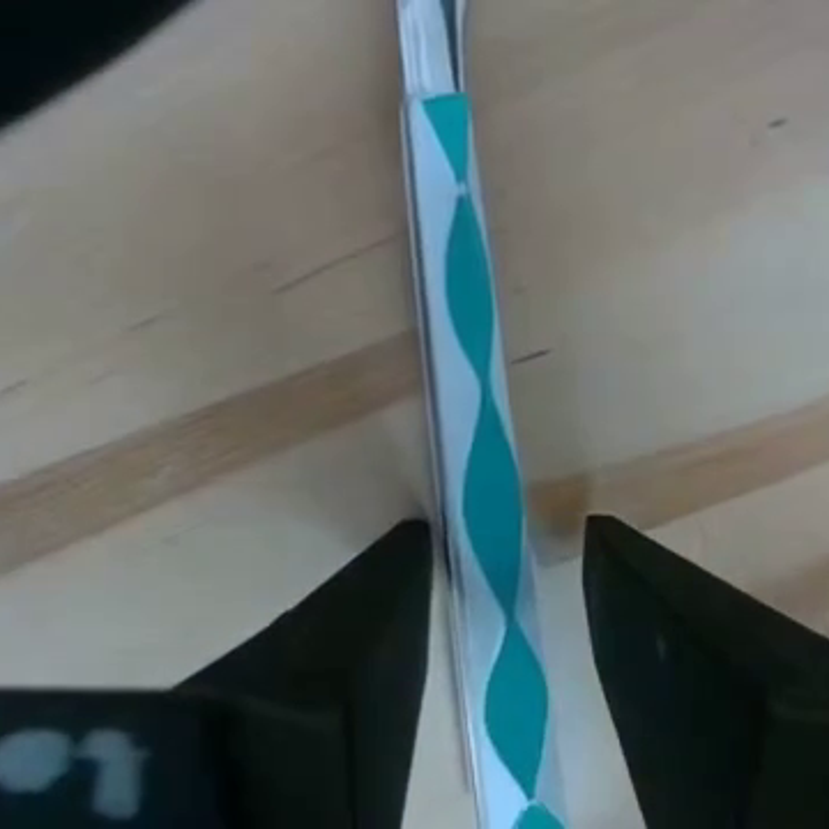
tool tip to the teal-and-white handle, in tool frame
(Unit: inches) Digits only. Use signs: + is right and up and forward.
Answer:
-0.2, 0.5, -0.5
